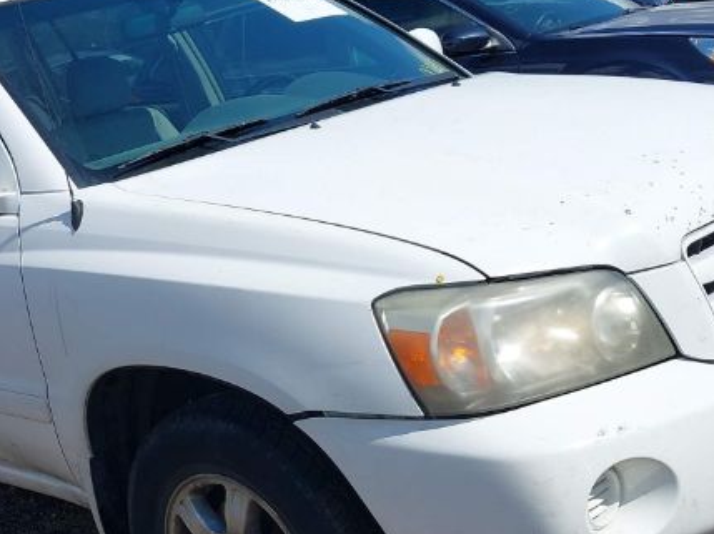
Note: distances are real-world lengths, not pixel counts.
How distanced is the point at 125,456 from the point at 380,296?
3.51 feet

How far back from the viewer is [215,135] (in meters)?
3.32

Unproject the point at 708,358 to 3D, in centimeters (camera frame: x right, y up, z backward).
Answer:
(72, -19, -260)

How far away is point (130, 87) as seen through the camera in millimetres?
3478

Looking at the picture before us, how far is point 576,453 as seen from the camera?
93.1 inches

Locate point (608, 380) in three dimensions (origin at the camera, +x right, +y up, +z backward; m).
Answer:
(0.49, -0.23, -2.48)

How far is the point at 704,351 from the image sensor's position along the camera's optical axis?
2598 millimetres

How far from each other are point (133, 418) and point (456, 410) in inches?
43.1

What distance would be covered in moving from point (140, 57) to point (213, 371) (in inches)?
51.5

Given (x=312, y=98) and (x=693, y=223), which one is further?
(x=312, y=98)

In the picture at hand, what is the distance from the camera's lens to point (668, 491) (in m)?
2.47

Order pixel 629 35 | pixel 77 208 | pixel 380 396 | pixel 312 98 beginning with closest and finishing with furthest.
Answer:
pixel 380 396 < pixel 77 208 < pixel 312 98 < pixel 629 35

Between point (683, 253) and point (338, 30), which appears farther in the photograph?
point (338, 30)

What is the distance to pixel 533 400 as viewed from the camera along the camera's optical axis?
2.42 m

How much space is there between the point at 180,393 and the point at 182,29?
1.30 m

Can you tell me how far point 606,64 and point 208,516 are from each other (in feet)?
16.0

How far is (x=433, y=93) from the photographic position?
3.80 meters

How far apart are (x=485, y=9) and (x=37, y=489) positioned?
5.17 m

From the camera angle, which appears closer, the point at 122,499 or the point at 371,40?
the point at 122,499

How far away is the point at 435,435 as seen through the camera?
7.87 feet

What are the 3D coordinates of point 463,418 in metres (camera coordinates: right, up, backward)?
(0.21, -0.29, -2.40)

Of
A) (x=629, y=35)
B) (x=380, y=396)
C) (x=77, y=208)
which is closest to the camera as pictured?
(x=380, y=396)

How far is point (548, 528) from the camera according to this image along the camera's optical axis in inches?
93.6
